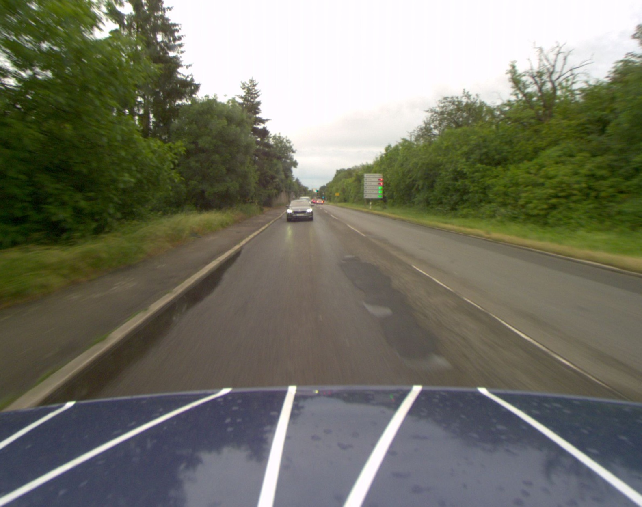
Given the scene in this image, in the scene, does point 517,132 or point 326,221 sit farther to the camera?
point 517,132

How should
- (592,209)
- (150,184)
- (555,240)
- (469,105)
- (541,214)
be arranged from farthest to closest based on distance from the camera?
(469,105), (541,214), (592,209), (555,240), (150,184)

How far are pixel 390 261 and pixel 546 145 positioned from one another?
53.0 feet

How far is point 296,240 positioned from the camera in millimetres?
14298

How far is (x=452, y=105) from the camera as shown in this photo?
1274 inches

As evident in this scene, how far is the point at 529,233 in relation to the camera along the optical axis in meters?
15.2

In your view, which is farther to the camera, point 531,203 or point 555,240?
point 531,203

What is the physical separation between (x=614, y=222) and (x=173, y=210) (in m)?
19.4

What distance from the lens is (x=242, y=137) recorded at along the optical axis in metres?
20.4

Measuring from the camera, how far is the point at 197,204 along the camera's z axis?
22.5 m

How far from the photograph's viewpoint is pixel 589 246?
488 inches

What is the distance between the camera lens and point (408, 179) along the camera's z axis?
37.3 m

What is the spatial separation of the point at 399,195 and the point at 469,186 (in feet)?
62.2

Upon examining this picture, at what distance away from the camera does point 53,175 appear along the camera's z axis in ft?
30.5

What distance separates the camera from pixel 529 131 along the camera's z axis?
21.0 metres

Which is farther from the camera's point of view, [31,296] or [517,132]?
[517,132]

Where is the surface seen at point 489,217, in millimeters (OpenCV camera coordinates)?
(8952, -2024, 20514)

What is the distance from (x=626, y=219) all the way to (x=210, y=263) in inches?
553

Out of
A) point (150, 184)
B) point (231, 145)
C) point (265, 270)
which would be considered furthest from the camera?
point (231, 145)

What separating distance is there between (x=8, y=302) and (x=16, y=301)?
0.27 ft

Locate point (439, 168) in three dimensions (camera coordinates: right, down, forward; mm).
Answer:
(9064, -6651, 28836)

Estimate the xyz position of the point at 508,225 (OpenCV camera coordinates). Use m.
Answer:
(8.68, -1.44, 18.05)

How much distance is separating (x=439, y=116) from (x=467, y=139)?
24.3ft
